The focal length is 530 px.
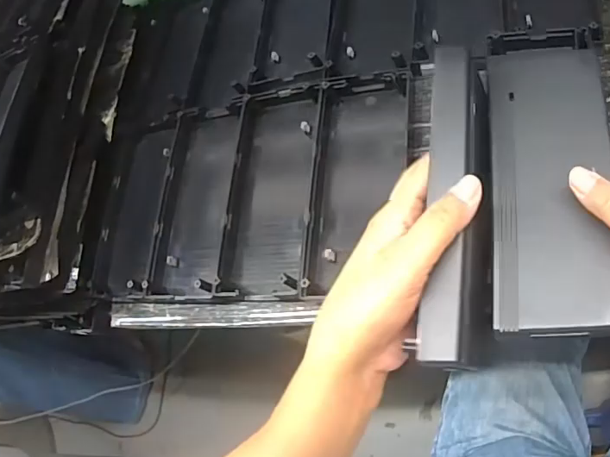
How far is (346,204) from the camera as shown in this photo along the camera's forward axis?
0.381 metres

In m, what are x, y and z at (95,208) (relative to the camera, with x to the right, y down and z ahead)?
(-0.200, -0.018, 0.475)

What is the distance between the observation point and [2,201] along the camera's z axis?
0.370 metres

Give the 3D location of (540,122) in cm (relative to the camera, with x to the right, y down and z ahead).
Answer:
(12.8, -5.9, 26.7)

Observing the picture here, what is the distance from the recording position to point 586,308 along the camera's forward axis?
226 millimetres

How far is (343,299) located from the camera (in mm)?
242

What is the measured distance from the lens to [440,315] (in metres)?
0.231

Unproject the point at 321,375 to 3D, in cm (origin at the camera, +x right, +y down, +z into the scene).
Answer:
(0.6, 7.0, 24.7)

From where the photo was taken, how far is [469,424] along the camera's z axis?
0.525 m

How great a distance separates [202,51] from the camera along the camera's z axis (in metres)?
0.504

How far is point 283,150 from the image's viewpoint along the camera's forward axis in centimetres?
42.8

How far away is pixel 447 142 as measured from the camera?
10.07 inches
